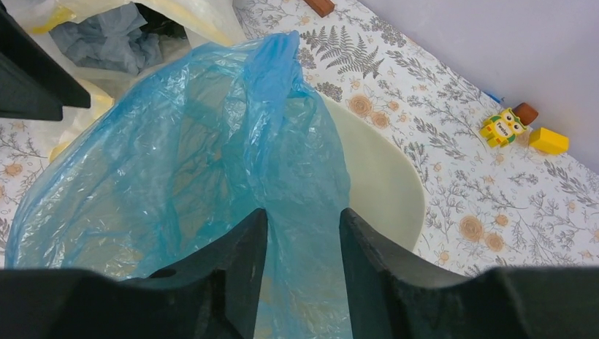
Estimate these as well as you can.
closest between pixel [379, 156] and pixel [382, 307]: Pixel [382, 307].
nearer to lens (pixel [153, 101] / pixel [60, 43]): Pixel [153, 101].
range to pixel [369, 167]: 226 mm.
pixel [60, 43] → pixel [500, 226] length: 708 mm.
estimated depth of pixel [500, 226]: 485 mm.
